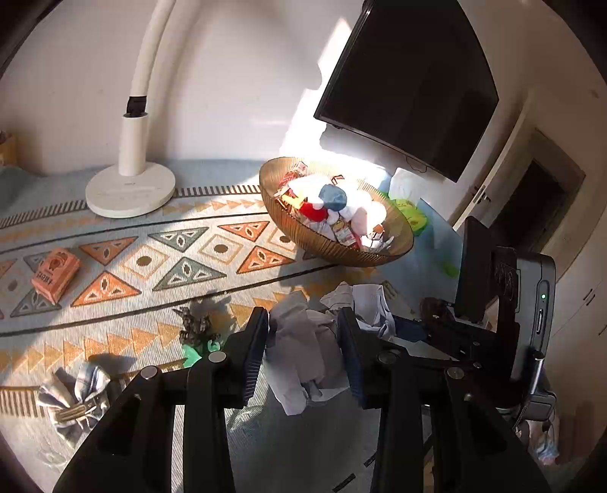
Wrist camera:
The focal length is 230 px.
What's the camera's distance to the point at column 340, row 84, in cm?
Answer: Somewhere near 34.3 cm.
Estimate, in the real 3D scene, the distance from the monitor at column 410, row 83 to the dark small toy at column 195, row 326. In cm, please.
Answer: I'd say 61.7 cm.
Is the crumpled grey paper ball at column 304, row 357 nearer the camera than the monitor at column 410, row 83 is?
Answer: Yes.
Depth check: which is nearer the camera, the ribbed amber bowl at column 395, row 220 or the dark small toy at column 195, row 326?
Answer: It's the dark small toy.
What's the range from the camera to the point at column 384, row 110, in cm?
Answer: Looks like 43.1 cm.
In this photo, does the point at column 224, row 116 lie less than 17 cm from the point the shot was taken from?
Answer: No.
